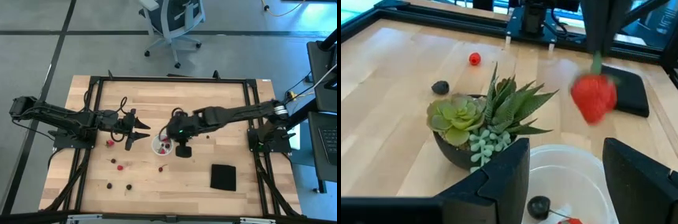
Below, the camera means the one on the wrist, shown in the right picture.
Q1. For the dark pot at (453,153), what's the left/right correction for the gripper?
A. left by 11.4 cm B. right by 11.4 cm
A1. A. left by 11.4 cm

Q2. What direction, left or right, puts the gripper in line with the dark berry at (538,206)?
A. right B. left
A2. B. left

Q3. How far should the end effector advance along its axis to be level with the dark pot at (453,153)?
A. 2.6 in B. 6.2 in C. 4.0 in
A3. B. 6.2 in

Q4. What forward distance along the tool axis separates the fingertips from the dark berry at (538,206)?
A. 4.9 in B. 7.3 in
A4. A. 4.9 in

